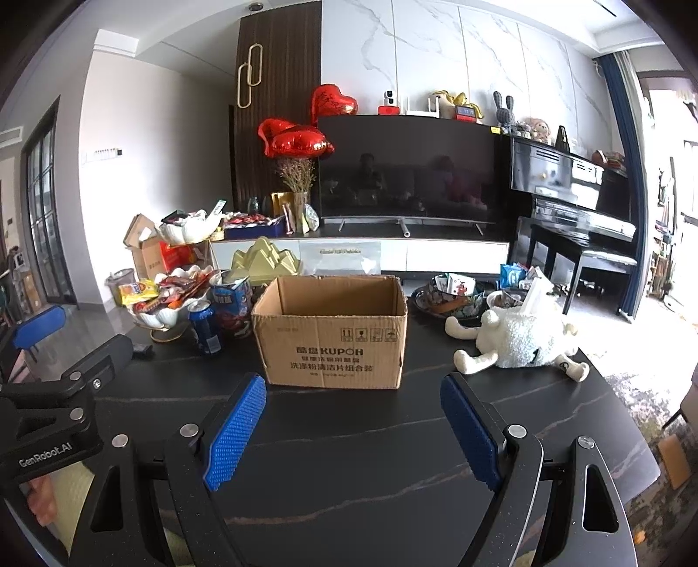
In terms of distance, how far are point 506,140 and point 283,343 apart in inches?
72.08

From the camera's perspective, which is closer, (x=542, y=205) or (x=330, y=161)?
(x=542, y=205)

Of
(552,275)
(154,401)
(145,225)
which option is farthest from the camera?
(145,225)

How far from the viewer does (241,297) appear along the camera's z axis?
550 millimetres

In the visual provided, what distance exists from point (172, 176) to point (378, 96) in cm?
230.9

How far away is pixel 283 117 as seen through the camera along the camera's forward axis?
1533mm

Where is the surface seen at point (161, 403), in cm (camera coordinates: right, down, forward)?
(-36.0, 19.4, 38.3)

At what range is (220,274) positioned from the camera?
603 millimetres

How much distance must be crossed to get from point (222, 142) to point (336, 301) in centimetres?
387.1

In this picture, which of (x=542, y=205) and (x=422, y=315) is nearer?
(x=422, y=315)

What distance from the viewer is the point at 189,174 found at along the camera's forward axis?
2517 millimetres

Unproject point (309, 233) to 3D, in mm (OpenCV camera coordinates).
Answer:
(-275, -424, 1651)

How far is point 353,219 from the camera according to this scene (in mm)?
1792

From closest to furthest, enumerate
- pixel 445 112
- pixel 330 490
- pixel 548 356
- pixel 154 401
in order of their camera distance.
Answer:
pixel 330 490 < pixel 154 401 < pixel 548 356 < pixel 445 112

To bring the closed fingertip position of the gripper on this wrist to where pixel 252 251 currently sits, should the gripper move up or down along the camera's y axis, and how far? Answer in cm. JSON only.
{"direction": "up", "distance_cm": 16.1}

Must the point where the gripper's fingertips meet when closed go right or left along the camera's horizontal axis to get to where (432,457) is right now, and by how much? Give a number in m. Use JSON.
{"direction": "right", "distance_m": 0.109}

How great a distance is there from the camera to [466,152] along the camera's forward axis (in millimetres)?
1482

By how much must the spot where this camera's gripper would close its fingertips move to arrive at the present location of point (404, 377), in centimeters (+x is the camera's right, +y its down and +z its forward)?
(9.2, 10.5, 34.1)

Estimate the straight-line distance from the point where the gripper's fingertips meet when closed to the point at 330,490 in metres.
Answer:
0.255

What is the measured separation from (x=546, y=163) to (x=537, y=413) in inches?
70.34

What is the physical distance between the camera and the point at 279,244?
61.67 inches

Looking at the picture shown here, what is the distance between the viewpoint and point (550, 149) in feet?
4.084

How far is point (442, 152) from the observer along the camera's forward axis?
150.1cm

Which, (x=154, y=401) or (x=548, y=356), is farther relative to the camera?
(x=548, y=356)

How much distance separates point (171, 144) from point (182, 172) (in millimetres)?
385

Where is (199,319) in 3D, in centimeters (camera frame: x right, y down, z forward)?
(-30.9, 3.9, 47.7)

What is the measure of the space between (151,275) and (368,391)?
2.387 metres
